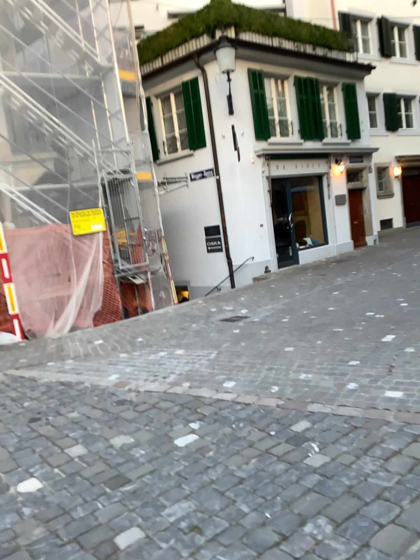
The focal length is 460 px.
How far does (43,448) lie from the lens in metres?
3.31

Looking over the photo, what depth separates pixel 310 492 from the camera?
235 centimetres

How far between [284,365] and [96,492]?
2333mm

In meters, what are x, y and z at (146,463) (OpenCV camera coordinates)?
(-0.39, 1.19, 2.90)

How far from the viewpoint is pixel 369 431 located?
2.92m

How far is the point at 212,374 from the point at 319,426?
1624mm

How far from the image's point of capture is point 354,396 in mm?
3490

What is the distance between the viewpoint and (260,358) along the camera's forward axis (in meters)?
4.81

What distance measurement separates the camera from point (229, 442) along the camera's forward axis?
3041 mm

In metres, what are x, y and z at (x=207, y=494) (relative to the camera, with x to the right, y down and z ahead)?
(-0.01, 1.17, 2.45)

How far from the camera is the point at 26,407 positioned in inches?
166

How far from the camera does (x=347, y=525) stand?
6.76 feet

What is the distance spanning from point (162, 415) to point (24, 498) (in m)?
1.23

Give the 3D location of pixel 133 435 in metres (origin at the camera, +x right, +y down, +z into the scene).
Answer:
(-0.55, 1.17, 3.35)

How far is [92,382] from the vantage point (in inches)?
186
